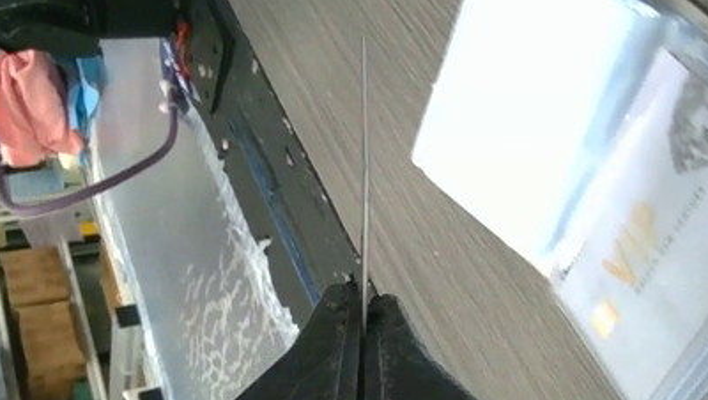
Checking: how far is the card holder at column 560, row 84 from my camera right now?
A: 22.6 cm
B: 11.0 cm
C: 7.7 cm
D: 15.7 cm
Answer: A
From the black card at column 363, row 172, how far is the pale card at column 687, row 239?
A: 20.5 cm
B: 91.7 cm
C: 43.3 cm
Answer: A
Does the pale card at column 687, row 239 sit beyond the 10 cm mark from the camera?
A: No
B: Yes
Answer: B
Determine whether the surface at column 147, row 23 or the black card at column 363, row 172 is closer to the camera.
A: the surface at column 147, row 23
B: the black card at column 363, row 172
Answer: B
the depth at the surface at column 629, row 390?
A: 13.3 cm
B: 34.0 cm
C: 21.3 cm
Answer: C
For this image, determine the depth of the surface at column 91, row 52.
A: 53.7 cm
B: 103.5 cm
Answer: A
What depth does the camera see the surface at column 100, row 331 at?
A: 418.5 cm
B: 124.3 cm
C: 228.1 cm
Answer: A
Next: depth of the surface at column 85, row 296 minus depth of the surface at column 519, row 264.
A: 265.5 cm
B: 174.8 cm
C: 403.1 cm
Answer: C
